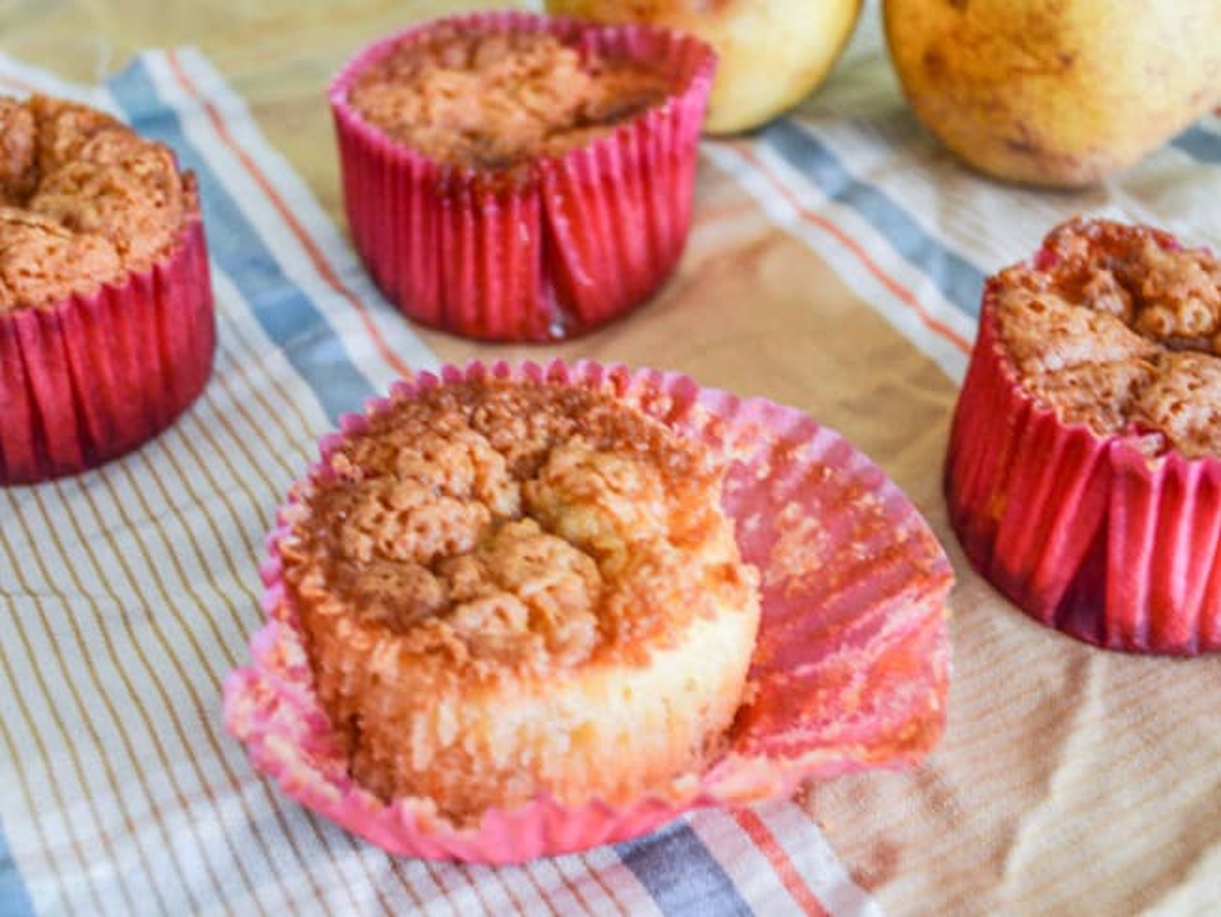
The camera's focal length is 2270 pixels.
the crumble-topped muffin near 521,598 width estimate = 66 millimeters
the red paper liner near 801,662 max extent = 106 millimeters
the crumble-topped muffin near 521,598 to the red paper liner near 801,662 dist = 50 millimeters
